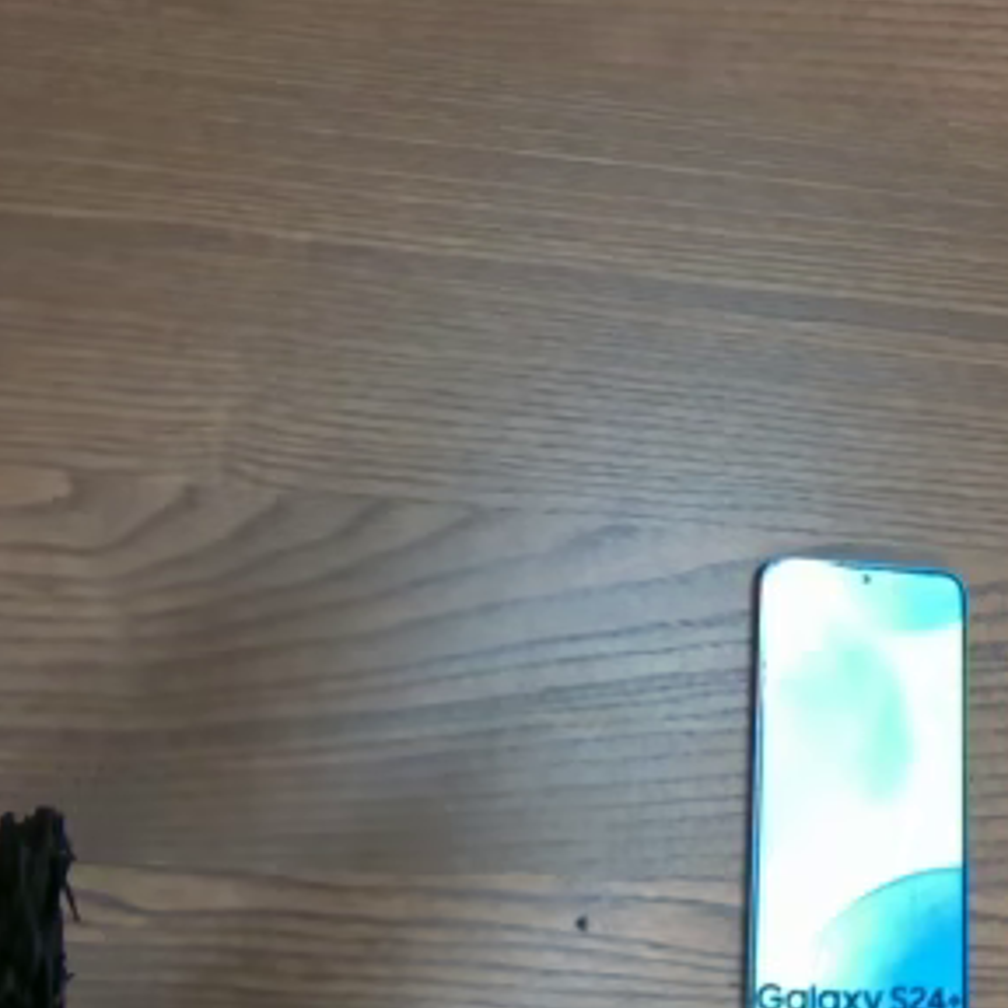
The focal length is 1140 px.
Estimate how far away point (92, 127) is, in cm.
39.1
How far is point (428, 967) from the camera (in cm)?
35.7
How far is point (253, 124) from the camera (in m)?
0.400
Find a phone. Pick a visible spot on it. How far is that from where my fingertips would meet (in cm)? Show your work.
Where the fingertips would meet: at (604, 901), depth ~ 9.5 cm
Phone: at (859, 967), depth ~ 37.1 cm
Ahead = object depth - fingertip depth = 37.1 - 9.5 = 27.6 cm
Right of the fingertips ~ 8.0 cm
Down from the fingertips ~ 12.0 cm
Total distance = sqrt(ahead**2 + right**2 + down**2) = sqrt(27.6**2 + 8.0**2 + 12.0**2) = 31.1 cm
